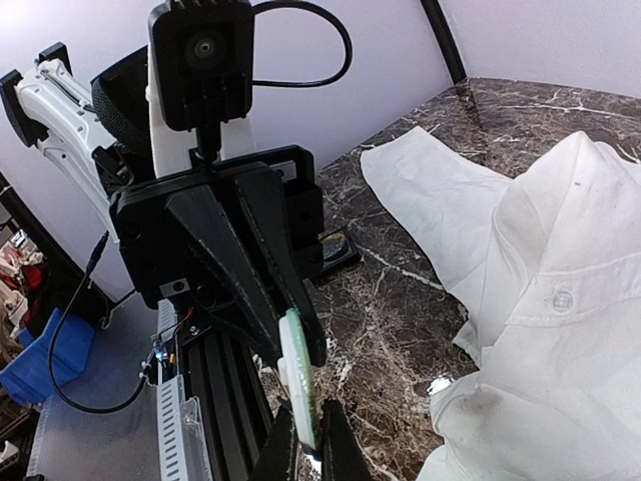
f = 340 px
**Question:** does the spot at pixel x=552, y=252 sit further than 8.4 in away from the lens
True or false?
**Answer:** False

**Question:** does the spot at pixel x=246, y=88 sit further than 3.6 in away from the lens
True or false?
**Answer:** True

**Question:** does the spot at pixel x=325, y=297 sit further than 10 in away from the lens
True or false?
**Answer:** True

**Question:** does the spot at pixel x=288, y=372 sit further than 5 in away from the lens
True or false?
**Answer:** False

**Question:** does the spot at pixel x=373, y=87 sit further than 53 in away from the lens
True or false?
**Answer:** False

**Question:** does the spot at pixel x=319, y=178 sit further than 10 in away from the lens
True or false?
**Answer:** True

